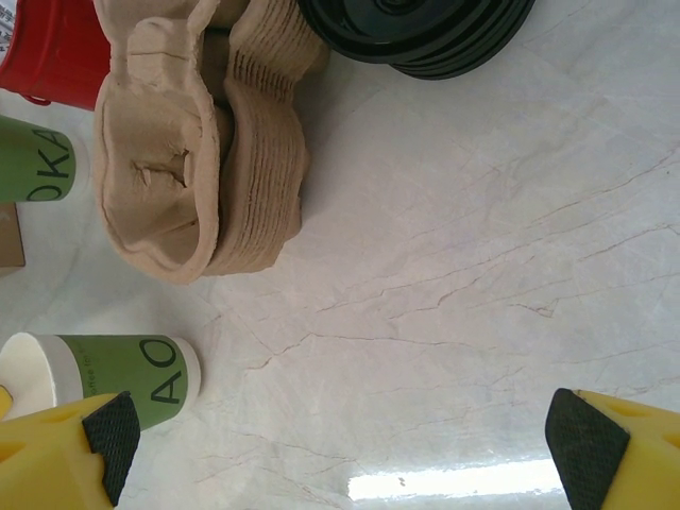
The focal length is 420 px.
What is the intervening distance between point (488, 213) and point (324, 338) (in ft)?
0.426

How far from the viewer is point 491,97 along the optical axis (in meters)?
0.220

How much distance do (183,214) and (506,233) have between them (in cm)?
18.6

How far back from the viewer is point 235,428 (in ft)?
1.051

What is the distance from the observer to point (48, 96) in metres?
0.279

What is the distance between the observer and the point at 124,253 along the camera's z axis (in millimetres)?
228

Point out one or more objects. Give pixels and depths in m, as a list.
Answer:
- cup [117, 367]: 0.266 m
- lids [425, 32]: 0.163 m

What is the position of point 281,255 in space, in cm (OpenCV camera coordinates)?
(-3.8, -0.1, 29.2)

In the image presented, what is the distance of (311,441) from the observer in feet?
0.938

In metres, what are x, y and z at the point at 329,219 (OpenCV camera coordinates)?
(-0.003, -0.024, 0.271)

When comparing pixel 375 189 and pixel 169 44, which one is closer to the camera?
pixel 169 44

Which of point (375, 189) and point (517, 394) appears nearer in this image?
point (517, 394)

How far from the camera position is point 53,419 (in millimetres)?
77

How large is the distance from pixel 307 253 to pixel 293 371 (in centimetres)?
8.3

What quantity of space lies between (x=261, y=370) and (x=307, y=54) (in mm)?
211

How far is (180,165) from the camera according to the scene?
252 mm

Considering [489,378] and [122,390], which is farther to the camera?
[122,390]

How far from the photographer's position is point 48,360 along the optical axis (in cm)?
23.6
